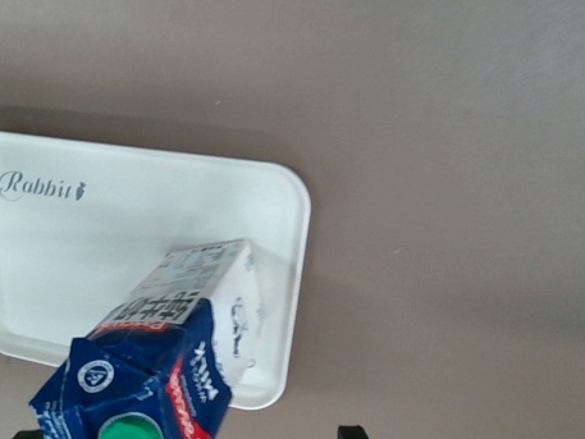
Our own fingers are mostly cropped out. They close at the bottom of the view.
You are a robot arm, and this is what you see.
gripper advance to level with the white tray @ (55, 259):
29.0 centimeters
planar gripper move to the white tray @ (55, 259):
left 13.9 centimeters / up 2.3 centimeters
